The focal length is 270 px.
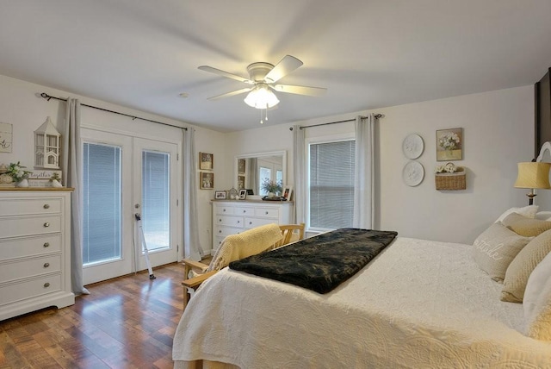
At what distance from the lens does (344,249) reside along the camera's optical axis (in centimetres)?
201

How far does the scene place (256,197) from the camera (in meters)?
5.04

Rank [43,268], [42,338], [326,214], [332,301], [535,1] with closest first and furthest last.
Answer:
[332,301] → [535,1] → [42,338] → [43,268] → [326,214]

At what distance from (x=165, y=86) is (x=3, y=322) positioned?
2820 millimetres

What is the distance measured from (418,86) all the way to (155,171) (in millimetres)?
3883

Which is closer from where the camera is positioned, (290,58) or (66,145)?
(290,58)

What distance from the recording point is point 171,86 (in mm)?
3037

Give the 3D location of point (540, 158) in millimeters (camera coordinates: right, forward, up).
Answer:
(2756, 2762, 273)

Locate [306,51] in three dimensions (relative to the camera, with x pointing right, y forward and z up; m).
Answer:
(0.27, 2.25, 1.13)

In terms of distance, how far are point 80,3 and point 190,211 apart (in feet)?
10.9

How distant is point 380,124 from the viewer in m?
3.86

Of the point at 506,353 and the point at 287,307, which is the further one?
the point at 287,307

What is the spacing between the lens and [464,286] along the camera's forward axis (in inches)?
54.6

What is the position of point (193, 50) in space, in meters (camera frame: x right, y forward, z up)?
(-0.69, 2.24, 1.13)

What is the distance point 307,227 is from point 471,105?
2.80 meters

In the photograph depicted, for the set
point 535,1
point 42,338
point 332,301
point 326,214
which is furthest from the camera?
point 326,214

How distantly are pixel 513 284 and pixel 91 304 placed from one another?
3.66m

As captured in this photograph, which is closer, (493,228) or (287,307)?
(287,307)

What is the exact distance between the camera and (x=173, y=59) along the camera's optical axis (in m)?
2.41

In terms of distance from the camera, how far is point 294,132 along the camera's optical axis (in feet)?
14.8

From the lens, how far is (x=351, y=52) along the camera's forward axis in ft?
7.47

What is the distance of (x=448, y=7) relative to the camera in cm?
173

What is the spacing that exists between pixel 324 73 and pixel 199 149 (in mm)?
2981
